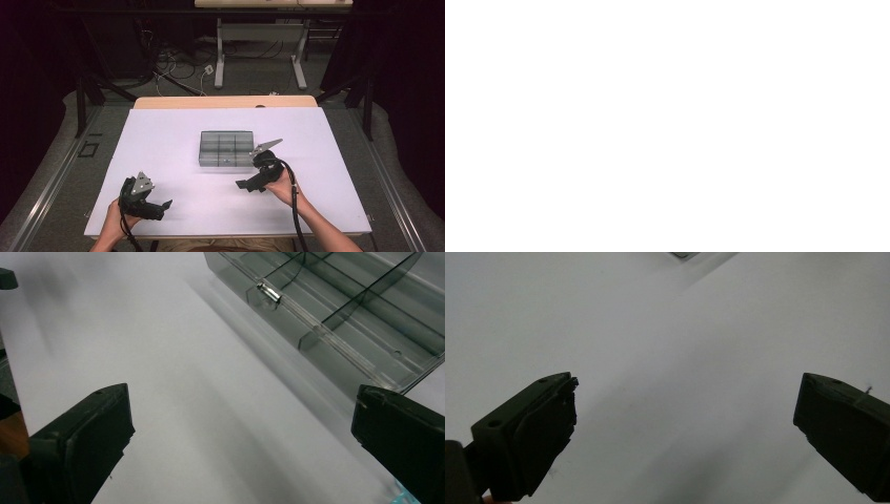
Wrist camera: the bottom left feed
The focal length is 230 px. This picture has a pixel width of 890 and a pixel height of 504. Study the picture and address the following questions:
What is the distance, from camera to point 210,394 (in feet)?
0.583

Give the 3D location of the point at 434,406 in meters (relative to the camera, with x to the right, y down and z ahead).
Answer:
(0.135, 0.018, 0.144)

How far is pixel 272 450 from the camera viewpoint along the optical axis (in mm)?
153

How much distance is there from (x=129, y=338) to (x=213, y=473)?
14.4cm

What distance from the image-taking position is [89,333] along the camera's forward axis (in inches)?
9.00

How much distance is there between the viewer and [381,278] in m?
0.158

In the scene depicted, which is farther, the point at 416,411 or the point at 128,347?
the point at 128,347

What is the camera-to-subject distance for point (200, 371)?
0.615 ft

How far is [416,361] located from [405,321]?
0.108 ft

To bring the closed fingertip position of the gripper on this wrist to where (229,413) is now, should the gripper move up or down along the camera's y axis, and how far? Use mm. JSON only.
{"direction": "down", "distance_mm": 20}

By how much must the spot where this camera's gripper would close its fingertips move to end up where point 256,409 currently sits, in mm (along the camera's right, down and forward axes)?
(16, 17, 53)

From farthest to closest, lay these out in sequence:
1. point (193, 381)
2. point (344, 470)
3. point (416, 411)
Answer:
point (193, 381) → point (344, 470) → point (416, 411)

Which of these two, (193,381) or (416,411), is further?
(193,381)

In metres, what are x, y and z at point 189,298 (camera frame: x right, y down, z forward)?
(-0.032, -0.076, 0.221)

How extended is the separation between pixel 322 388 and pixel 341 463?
51 mm

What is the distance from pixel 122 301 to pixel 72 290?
0.250 ft

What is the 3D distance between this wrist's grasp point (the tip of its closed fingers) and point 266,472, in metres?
0.069

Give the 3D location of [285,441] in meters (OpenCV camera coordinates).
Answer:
(0.042, 0.043, 0.154)

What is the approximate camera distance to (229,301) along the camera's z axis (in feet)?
0.690

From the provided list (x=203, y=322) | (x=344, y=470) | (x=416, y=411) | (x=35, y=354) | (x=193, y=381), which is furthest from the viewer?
(x=35, y=354)

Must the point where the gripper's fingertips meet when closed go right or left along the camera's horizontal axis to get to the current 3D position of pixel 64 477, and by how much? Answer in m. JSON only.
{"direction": "left", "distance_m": 0.047}

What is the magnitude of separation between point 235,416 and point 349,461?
7.8cm

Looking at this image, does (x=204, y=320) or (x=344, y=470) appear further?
(x=204, y=320)

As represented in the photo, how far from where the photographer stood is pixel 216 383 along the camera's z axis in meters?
0.180

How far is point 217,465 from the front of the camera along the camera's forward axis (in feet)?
0.511

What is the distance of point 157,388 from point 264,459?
100 millimetres

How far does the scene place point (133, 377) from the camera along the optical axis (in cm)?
19.8
